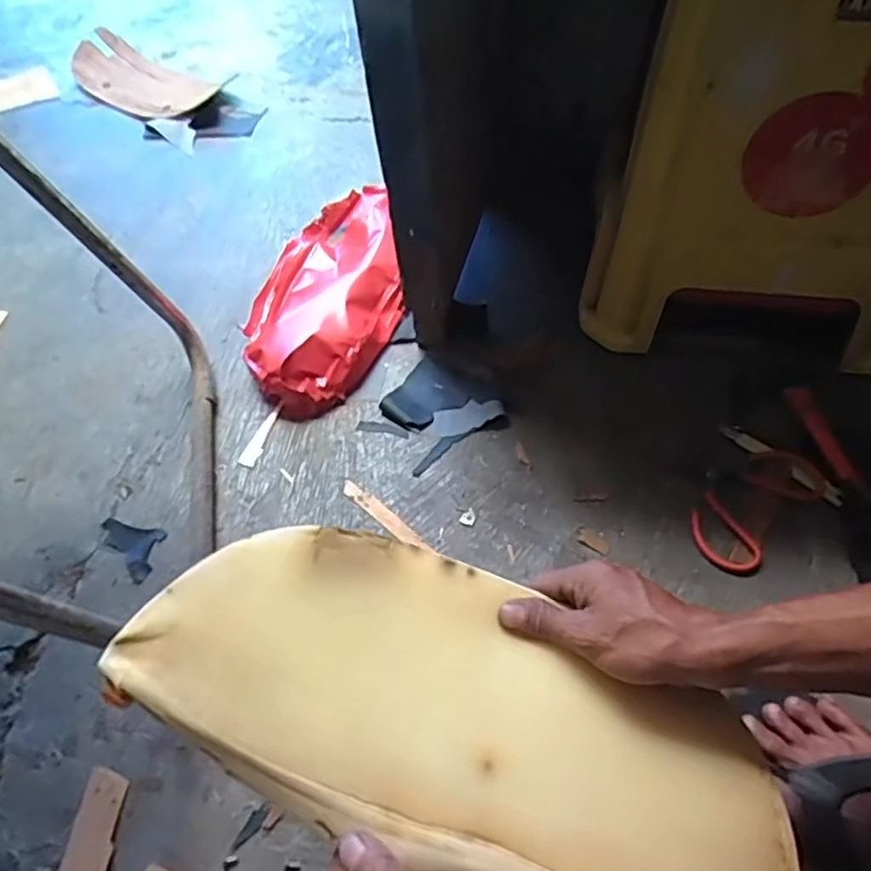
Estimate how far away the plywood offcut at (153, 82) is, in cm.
116.0
